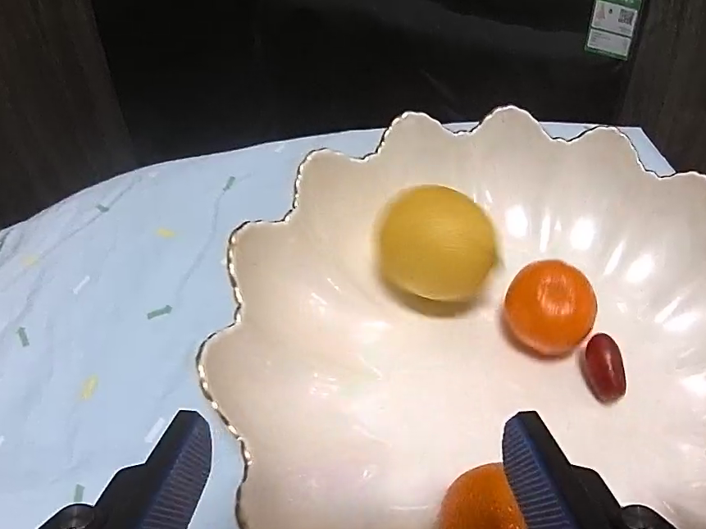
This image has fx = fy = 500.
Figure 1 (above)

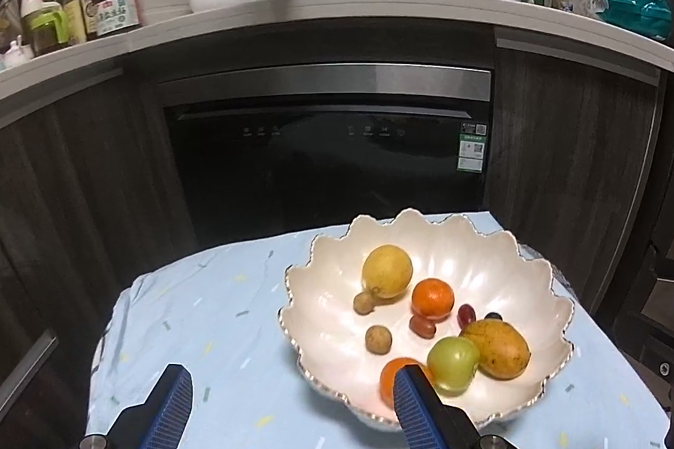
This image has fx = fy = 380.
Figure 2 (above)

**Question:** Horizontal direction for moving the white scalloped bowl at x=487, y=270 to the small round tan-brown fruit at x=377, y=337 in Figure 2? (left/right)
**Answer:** left

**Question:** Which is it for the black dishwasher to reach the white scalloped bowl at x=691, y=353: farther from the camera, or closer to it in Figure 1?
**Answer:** closer

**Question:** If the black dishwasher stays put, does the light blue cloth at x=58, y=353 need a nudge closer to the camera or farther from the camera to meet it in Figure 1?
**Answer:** farther

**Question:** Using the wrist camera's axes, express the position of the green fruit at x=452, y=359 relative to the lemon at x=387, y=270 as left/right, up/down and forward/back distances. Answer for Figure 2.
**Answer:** 0.034 m to the right, 0.075 m down, 0.093 m back

